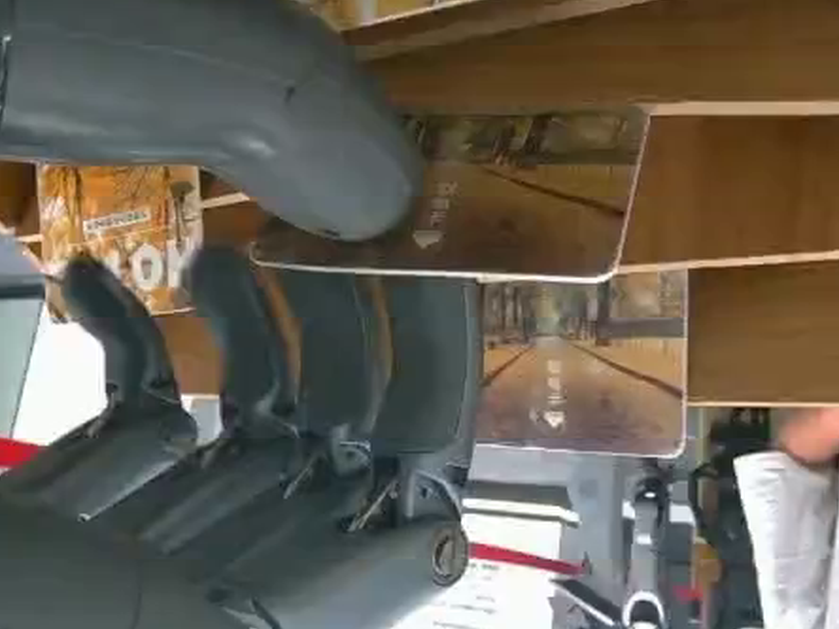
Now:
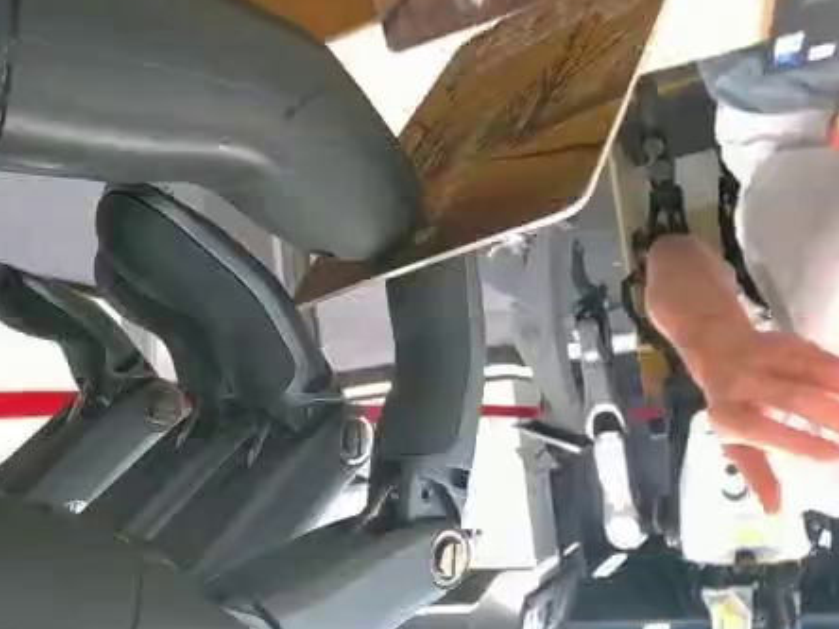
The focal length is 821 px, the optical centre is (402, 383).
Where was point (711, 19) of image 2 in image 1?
hidden
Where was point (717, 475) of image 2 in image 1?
out of view
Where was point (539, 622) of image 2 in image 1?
out of view
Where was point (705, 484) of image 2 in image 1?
out of view
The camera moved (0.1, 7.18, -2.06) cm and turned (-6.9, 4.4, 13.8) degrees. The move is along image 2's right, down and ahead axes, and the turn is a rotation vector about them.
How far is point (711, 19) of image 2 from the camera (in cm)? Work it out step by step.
In image 1: hidden, so can't triangulate
Depth ≈ 48.1 cm
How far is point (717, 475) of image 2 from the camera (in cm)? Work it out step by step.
In image 1: out of view, so can't triangulate
Depth ≈ 191.9 cm
